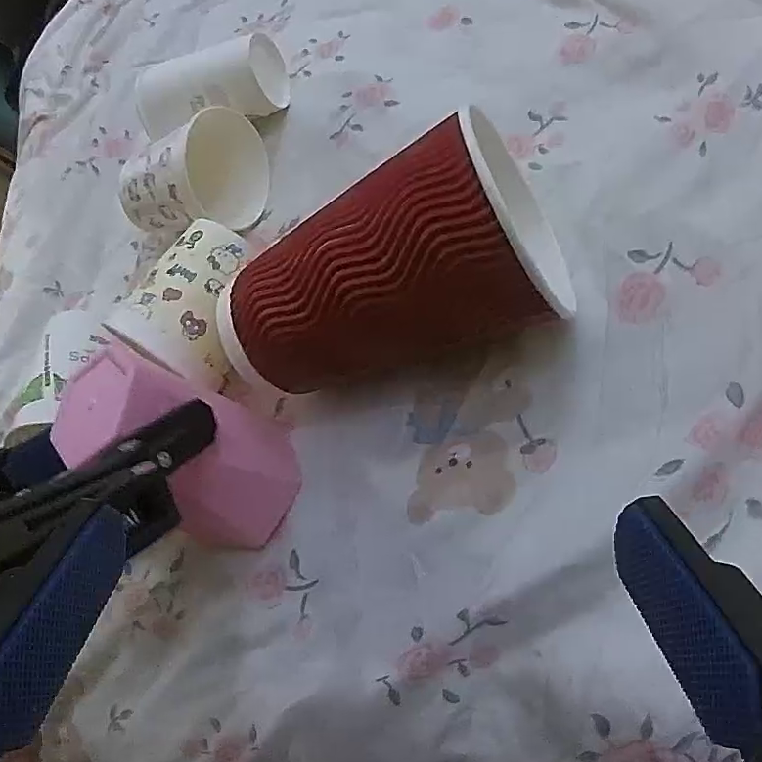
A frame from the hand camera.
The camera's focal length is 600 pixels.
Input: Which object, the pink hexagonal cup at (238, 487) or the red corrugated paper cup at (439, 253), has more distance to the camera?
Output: pink hexagonal cup
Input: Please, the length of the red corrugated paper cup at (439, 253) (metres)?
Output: 0.142
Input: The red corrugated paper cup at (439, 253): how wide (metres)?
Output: 0.070
